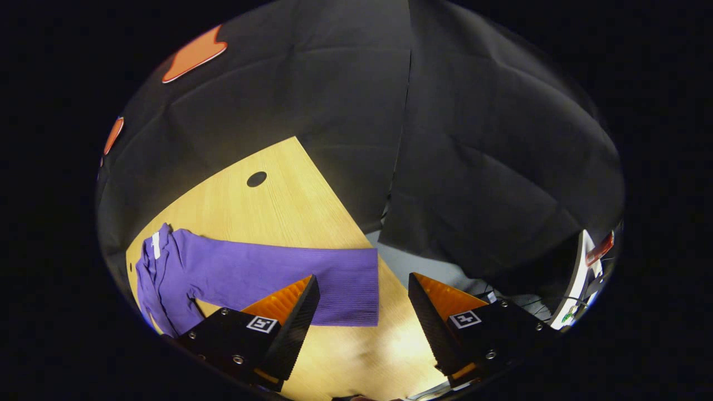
Prompt: Say how far the wooden table near (279, 195) is from the point at (405, 106). Roughly is fine. Don't use digits.
Response: fifty-three centimetres

Prompt: Which object, the purple long-sleeved garment near (245, 270) or the wooden table near (279, 195), has more distance to the camera?
Response: the wooden table

Prompt: Which of these two is further from the camera: the point at (333, 338), the point at (288, 121)?
Response: the point at (288, 121)

Prompt: Which object has the greater depth, the point at (325, 337) or the point at (456, 123)?
Response: the point at (456, 123)

Prompt: Determine whether the point at (405, 106) or the point at (358, 236) is closer to the camera.
Response: the point at (358, 236)

Prompt: What's the range from the camera to the point at (449, 144)? Roughly is fine. Don't use digits.
Response: fifty-four centimetres

